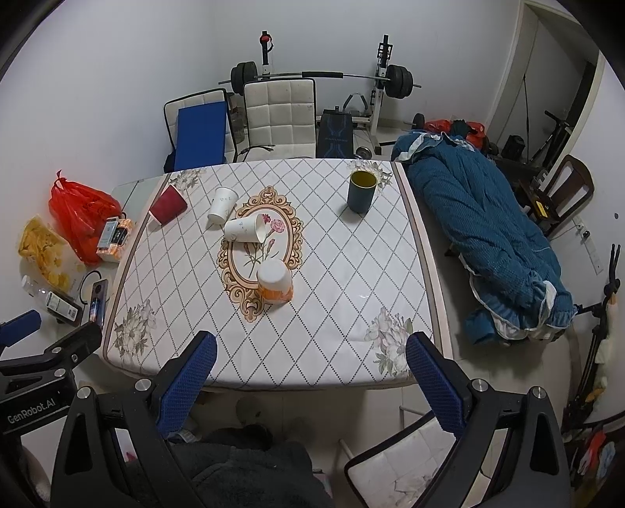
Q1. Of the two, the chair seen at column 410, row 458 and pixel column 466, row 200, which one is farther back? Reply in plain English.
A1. The farther one is pixel column 466, row 200.

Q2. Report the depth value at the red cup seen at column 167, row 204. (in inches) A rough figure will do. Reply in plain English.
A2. It's 24 inches away.

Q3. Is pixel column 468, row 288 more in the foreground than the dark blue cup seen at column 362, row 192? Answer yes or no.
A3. No.

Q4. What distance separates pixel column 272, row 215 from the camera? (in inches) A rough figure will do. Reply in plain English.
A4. About 25 inches.

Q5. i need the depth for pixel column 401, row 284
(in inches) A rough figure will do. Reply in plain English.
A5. It's about 21 inches away.

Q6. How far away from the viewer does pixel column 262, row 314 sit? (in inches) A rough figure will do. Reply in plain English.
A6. That's 20 inches.

